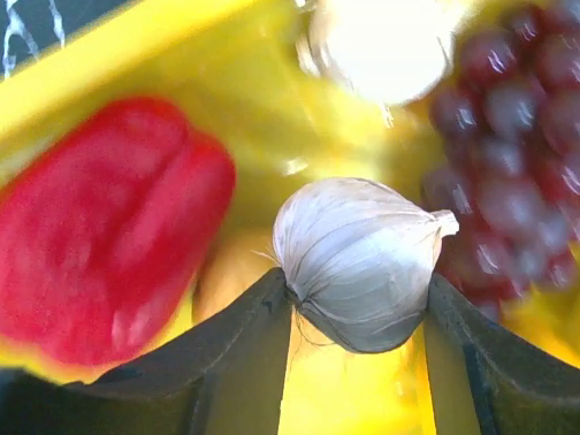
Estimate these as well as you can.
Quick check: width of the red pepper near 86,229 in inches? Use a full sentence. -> To fit around the red pepper near 86,229, the fingers should spread 3.2 in.
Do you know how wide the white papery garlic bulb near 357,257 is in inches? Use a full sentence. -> The white papery garlic bulb near 357,257 is roughly 1.7 in across.
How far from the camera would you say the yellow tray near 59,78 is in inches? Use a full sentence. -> The camera sees the yellow tray near 59,78 at a depth of 5.2 in.
